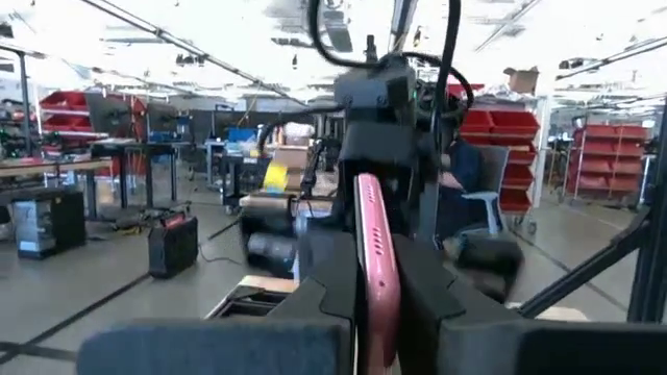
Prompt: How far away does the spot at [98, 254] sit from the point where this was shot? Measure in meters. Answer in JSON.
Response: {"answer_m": 2.876}

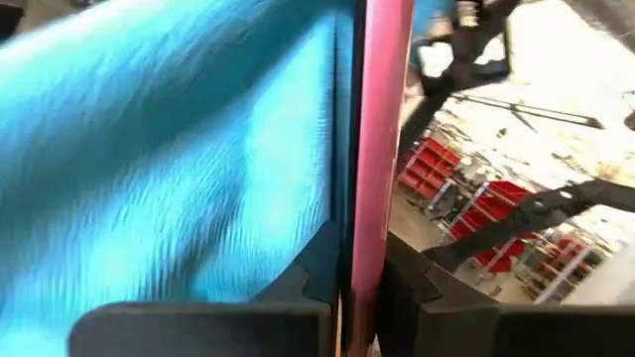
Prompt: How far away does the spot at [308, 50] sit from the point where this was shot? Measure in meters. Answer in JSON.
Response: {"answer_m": 0.108}

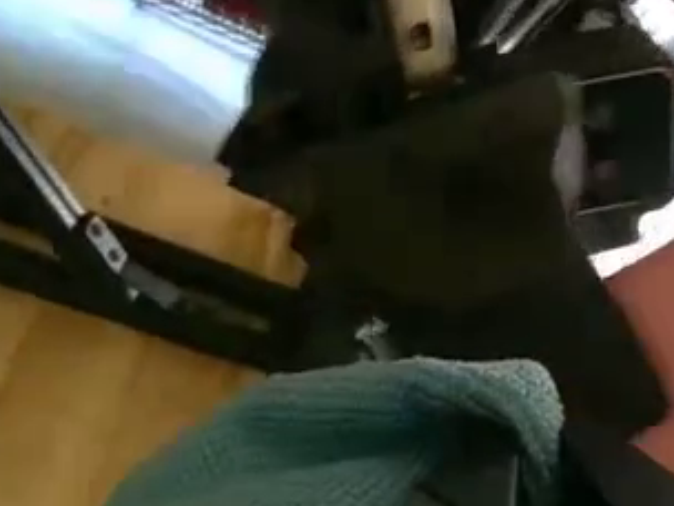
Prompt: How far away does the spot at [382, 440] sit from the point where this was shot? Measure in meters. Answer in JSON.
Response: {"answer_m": 0.096}

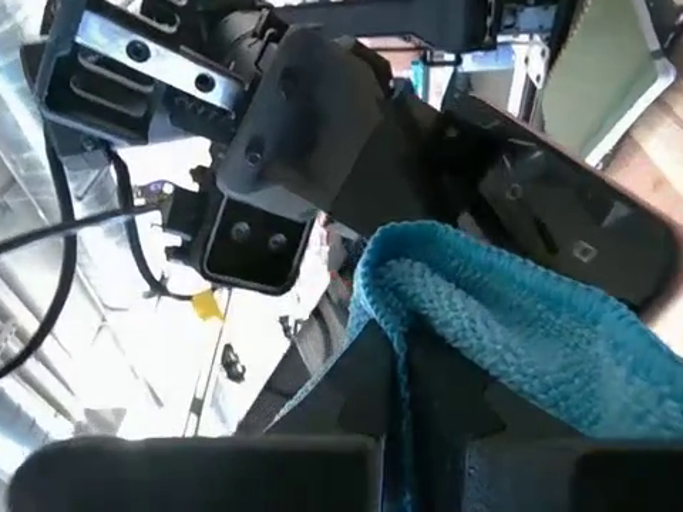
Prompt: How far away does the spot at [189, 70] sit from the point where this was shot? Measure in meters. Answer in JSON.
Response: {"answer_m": 0.144}

